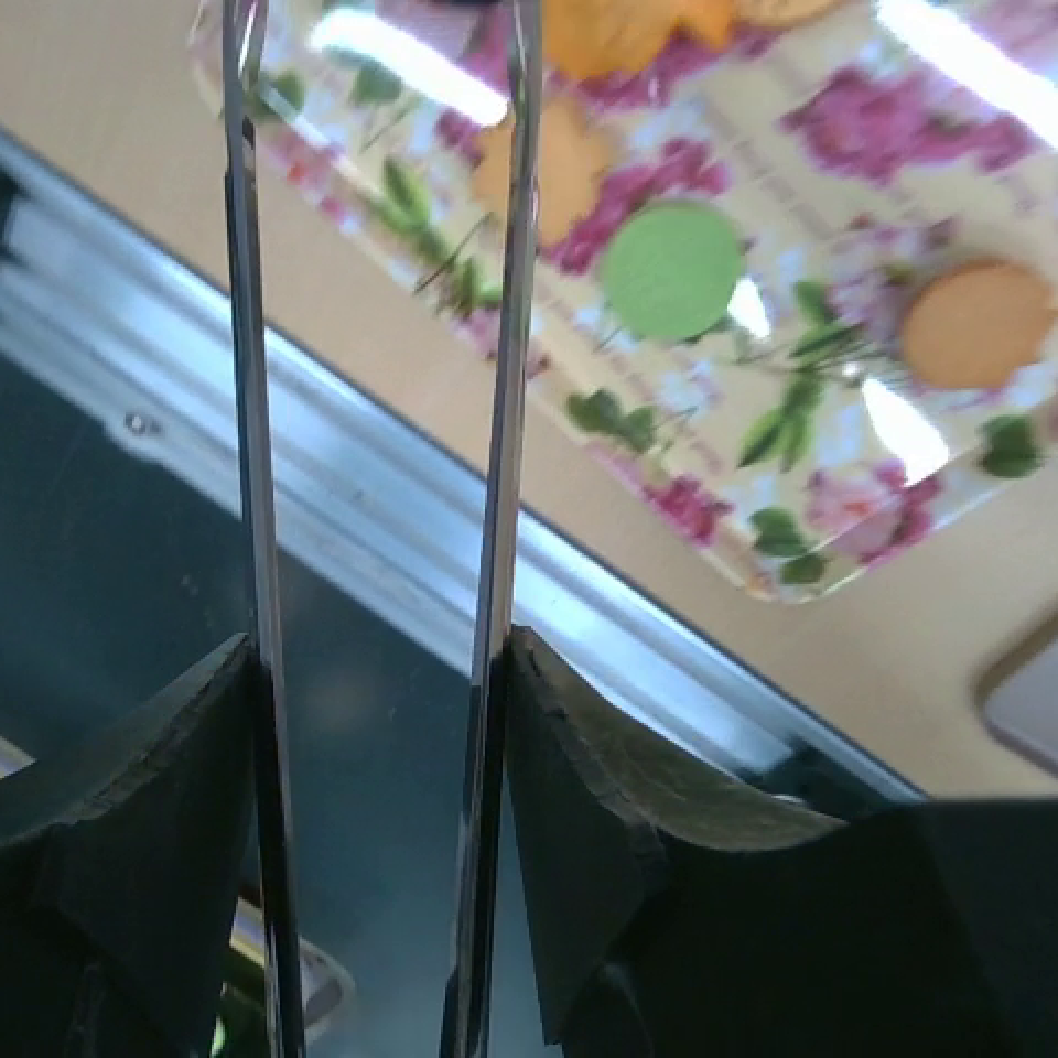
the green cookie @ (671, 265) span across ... 4.3 centimetres.
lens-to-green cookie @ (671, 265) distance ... 27.5 centimetres.
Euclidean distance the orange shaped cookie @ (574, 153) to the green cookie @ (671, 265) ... 4.7 centimetres.
